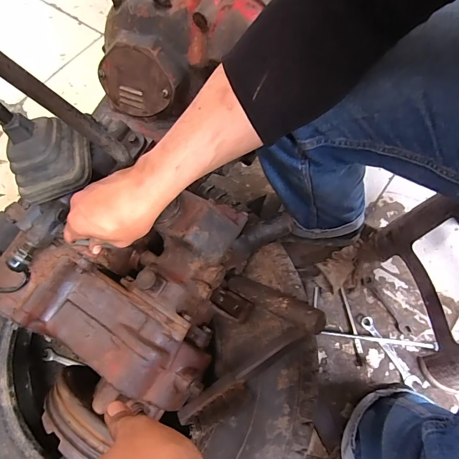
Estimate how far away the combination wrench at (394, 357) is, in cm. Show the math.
Edges: (368, 316), (420, 387)
Actual size across the line of sight ≈ 17.9 cm
Apparent size = sqrt((420 - 368)^2 + (387 - 316)^2) = 88 px
Focal length ≈ 330 px
Depth = focal length * actual size / apparent size = 330 * 17.9 / 88 = 67.1 cm
